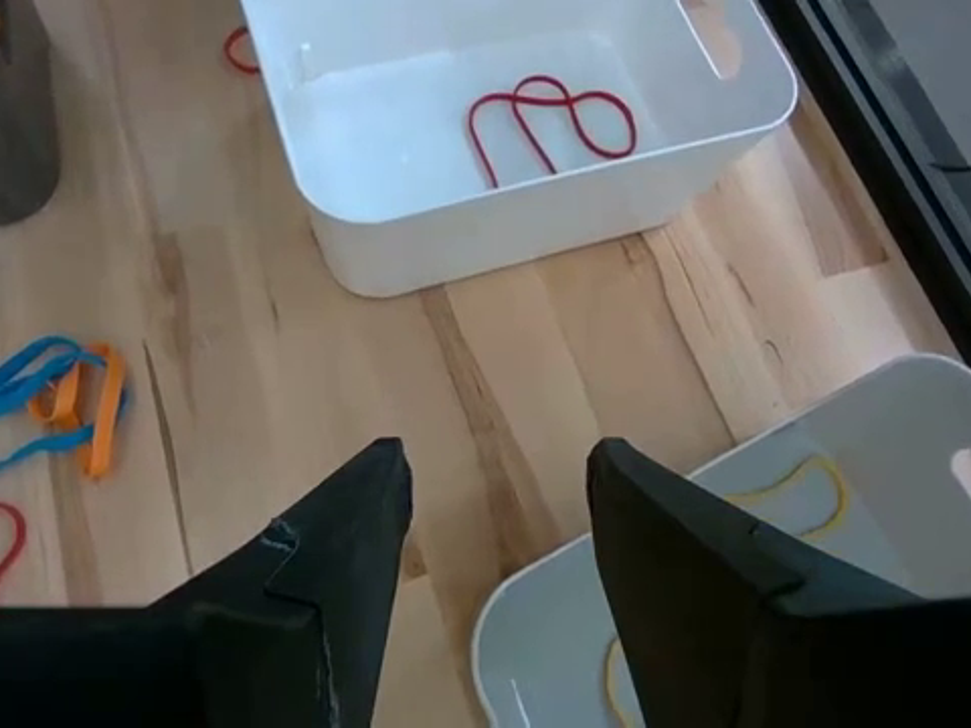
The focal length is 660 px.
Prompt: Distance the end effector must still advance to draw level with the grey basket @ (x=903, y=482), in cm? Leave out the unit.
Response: 13.0

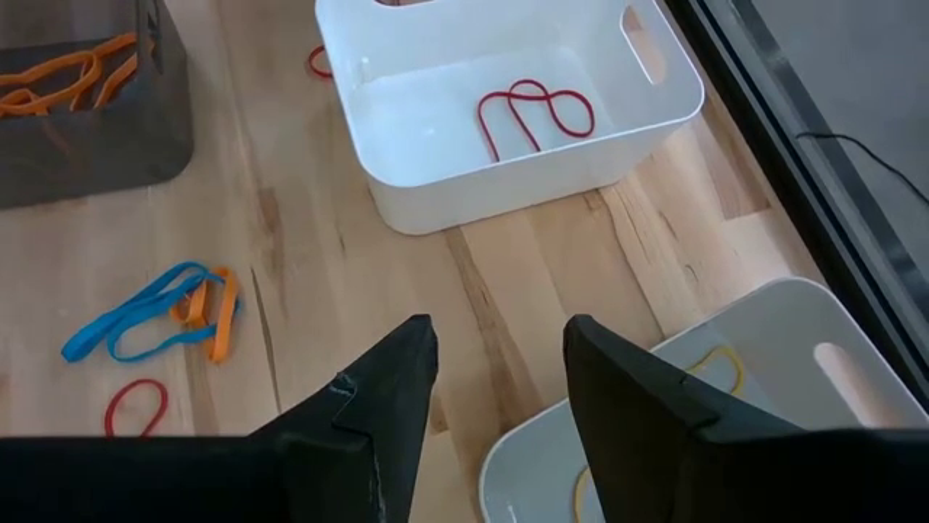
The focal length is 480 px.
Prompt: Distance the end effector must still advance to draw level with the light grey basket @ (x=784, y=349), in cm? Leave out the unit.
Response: 12.9

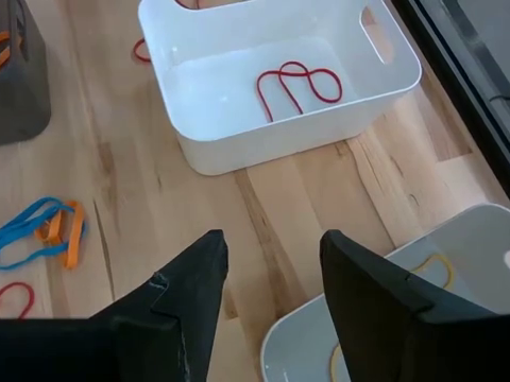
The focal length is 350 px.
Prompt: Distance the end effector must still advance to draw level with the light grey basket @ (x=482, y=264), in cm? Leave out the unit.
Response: 13.0

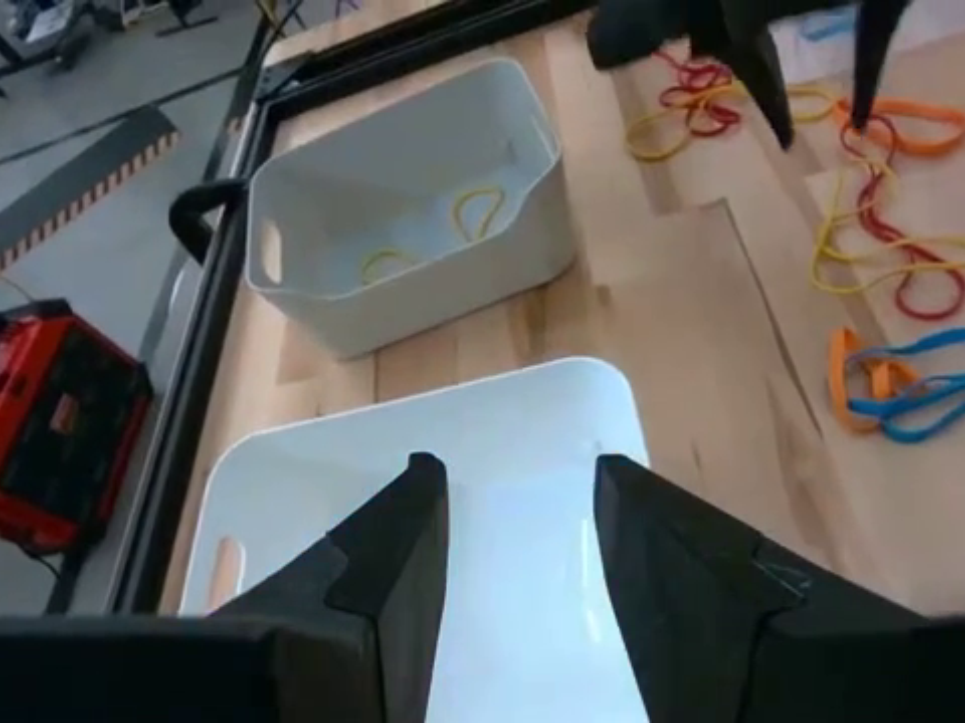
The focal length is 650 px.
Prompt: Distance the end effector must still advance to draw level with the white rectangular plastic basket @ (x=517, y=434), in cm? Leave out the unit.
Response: 17.8

